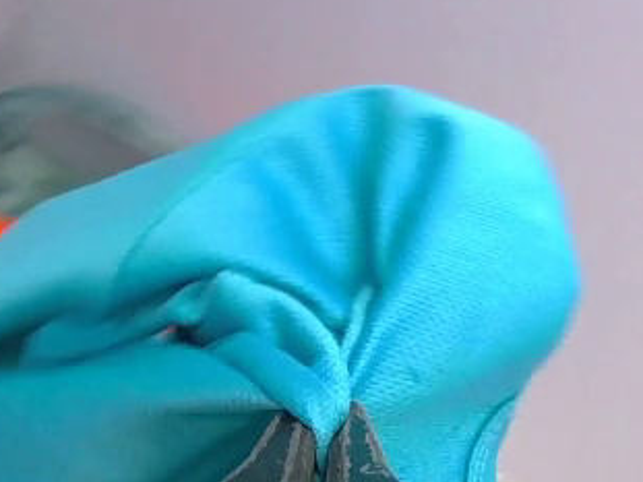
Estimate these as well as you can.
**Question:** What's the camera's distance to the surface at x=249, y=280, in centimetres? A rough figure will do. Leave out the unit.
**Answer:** 15

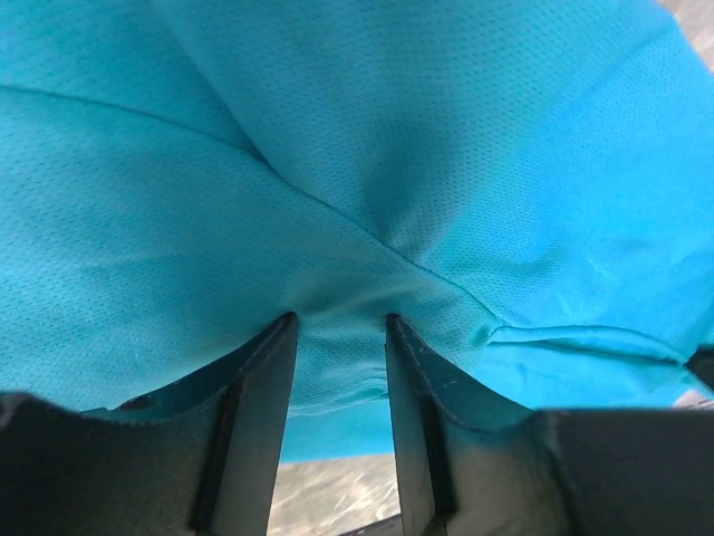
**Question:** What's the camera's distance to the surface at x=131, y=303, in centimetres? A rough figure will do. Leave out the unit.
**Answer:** 12

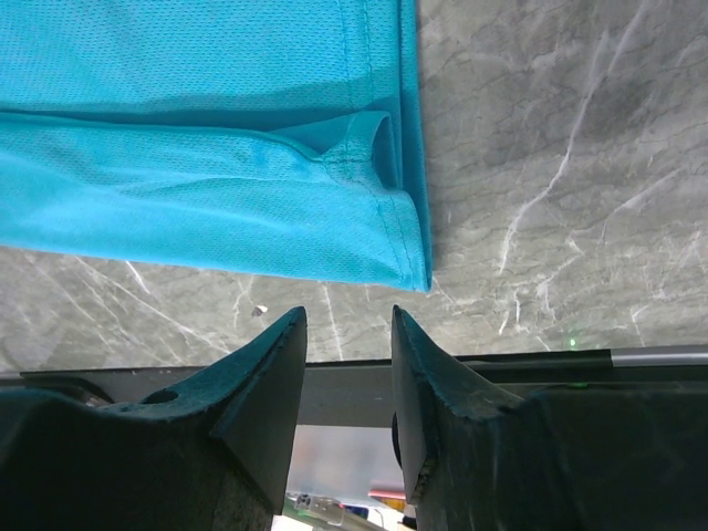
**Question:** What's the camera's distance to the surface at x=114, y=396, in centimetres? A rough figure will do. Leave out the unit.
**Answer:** 51

